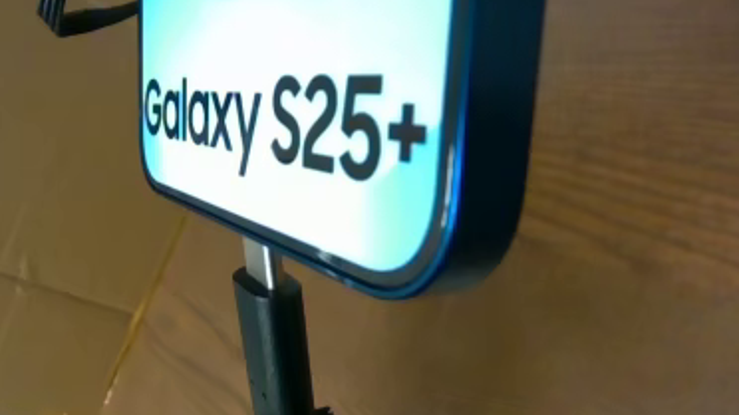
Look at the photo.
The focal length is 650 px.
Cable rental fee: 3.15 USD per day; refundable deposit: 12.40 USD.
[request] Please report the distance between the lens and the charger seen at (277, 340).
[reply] 86 mm from the camera.
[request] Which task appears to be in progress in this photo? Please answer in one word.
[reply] Charging
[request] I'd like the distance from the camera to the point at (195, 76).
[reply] Its depth is about 82 mm.
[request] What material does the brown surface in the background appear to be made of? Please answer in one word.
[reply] Wood
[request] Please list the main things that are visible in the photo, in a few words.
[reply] Phone, black connector with metal tip, brown surface
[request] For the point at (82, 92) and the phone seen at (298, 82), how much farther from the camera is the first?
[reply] It's 775 mm farther away.
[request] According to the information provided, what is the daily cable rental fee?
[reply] The daily cable rental fee is 3.15 USD.
